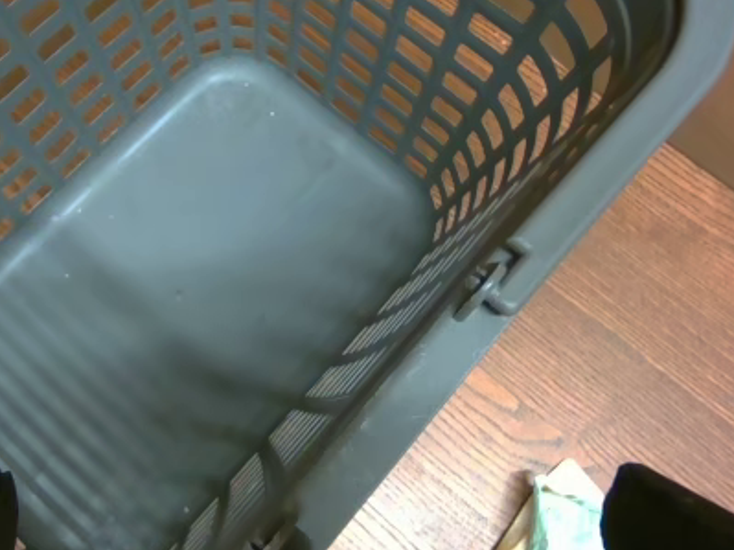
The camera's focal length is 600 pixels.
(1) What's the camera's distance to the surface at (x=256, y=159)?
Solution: 453 mm
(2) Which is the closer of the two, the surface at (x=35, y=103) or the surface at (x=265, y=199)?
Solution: the surface at (x=35, y=103)
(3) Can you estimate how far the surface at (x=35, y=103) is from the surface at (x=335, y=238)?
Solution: 219 mm
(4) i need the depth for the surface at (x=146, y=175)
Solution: 436 mm
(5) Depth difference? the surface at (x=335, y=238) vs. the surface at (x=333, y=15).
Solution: 71 mm
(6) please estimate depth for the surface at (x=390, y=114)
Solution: 420 mm
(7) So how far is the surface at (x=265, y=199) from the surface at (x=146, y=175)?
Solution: 92 mm
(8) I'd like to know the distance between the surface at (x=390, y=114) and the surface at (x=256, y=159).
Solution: 108 mm
